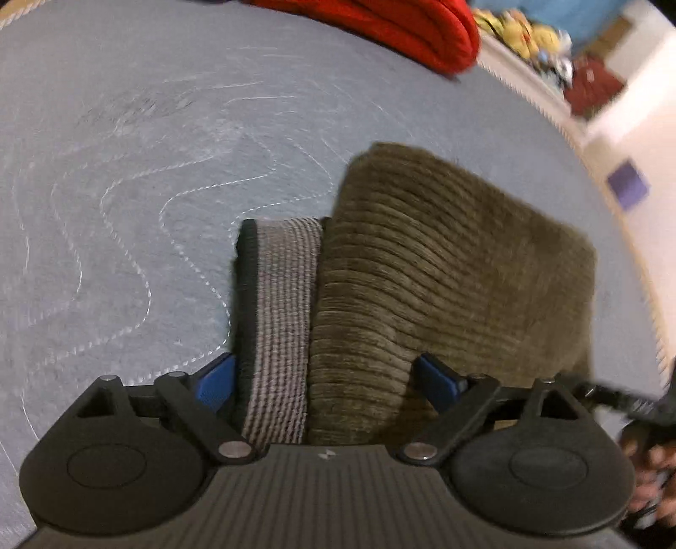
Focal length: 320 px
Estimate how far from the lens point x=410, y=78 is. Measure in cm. 53.6 centimetres
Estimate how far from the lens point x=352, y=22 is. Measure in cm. 55.2 centimetres
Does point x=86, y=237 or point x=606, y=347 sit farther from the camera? point x=606, y=347
